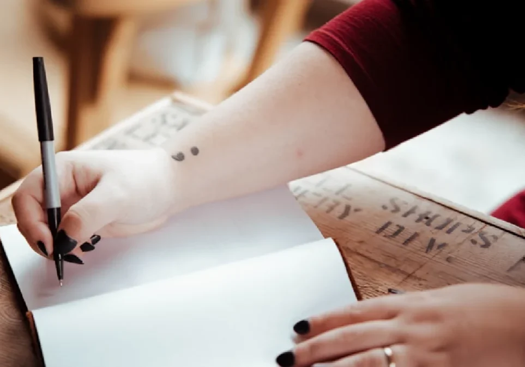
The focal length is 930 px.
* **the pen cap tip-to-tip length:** 52 mm
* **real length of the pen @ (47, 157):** 141 mm
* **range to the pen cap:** 571 mm
